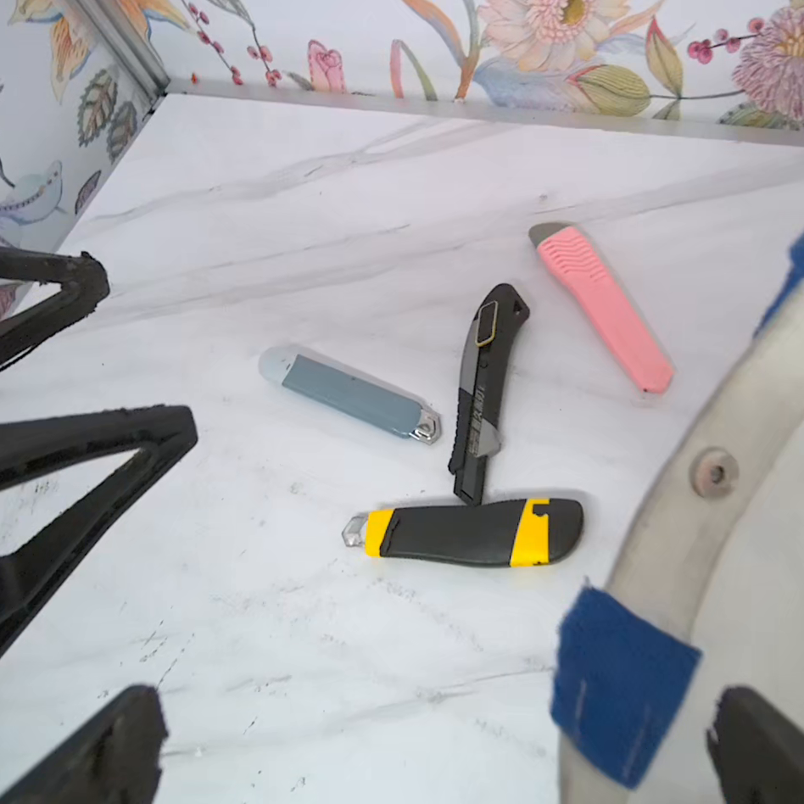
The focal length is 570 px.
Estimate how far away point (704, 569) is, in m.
0.16
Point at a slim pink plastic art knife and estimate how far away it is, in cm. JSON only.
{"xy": [563, 245], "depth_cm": 43.5}
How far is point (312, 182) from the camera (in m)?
0.56
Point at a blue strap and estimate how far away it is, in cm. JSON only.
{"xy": [625, 669], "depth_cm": 14.5}
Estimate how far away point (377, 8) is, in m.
0.54
